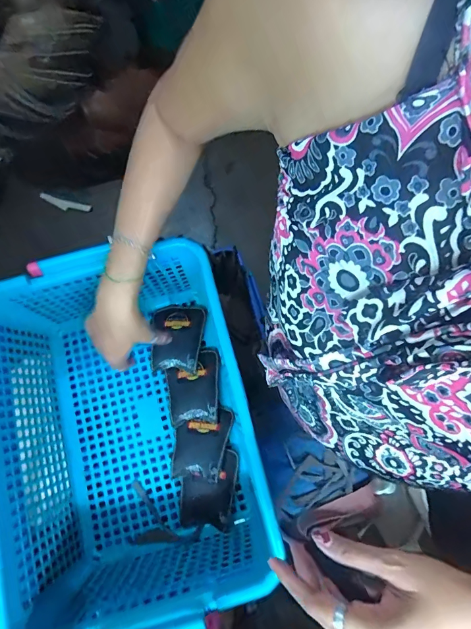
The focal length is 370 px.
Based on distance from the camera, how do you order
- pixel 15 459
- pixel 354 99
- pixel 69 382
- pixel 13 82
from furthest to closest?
pixel 13 82 > pixel 69 382 > pixel 15 459 > pixel 354 99

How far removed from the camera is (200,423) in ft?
1.82

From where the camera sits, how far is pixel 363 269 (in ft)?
0.71

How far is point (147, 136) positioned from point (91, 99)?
2.937 ft

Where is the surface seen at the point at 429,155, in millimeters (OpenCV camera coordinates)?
(84, -69, 160)

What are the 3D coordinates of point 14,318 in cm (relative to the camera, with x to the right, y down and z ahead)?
(-31.9, 0.5, 53.3)

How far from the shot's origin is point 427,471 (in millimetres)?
310

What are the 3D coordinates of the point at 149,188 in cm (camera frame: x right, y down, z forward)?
(-9.7, -14.1, 41.5)

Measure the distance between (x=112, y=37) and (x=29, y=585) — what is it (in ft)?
4.13

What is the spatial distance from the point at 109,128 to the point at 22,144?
0.27 m

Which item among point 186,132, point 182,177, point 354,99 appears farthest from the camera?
point 182,177

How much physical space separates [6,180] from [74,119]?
12.57 inches

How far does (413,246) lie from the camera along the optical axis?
18.8 centimetres

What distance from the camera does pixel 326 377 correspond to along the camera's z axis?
0.27m

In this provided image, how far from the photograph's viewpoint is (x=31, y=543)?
45.4 cm

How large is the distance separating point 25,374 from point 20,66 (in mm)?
868

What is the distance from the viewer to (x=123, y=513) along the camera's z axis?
1.833 ft

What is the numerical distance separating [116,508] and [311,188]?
550 mm

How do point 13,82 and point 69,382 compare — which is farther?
point 13,82

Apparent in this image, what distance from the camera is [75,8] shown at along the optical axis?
984mm

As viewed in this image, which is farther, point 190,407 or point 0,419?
point 190,407

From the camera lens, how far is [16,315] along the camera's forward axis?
53.3 centimetres

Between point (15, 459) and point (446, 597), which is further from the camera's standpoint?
point (15, 459)
